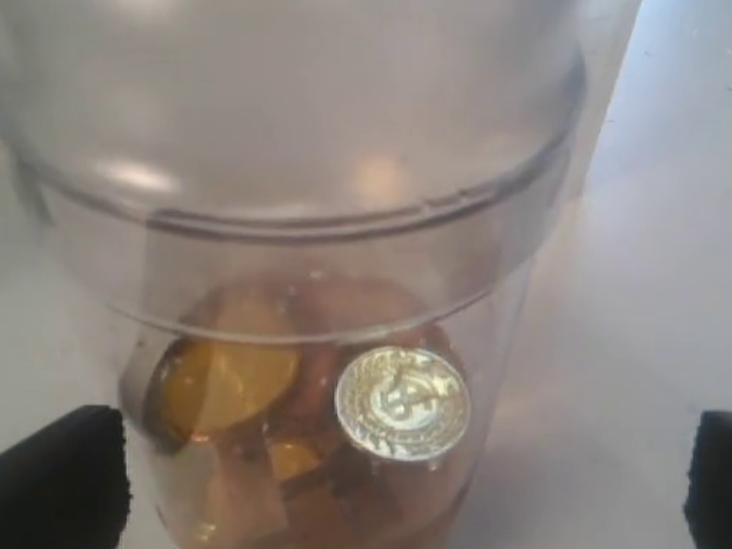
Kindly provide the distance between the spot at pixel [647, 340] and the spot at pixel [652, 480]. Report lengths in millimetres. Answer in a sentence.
The vector from the spot at pixel [647, 340] to the spot at pixel [652, 480] has a length of 61 millimetres.
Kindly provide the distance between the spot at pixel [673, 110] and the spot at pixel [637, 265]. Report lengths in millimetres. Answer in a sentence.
The vector from the spot at pixel [673, 110] to the spot at pixel [637, 265] has a length of 142 millimetres.
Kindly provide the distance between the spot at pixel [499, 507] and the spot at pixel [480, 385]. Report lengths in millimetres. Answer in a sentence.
The vector from the spot at pixel [499, 507] to the spot at pixel [480, 385] has a length of 47 millimetres.
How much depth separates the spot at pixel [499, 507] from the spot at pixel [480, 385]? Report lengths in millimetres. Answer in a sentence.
Along the optical axis, the spot at pixel [480, 385] is offset behind the spot at pixel [499, 507] by 34 millimetres.
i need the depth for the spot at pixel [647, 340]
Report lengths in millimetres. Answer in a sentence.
The spot at pixel [647, 340] sits 268 millimetres from the camera.
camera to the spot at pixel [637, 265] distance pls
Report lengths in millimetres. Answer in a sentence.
The camera's distance to the spot at pixel [637, 265] comes out to 300 millimetres.
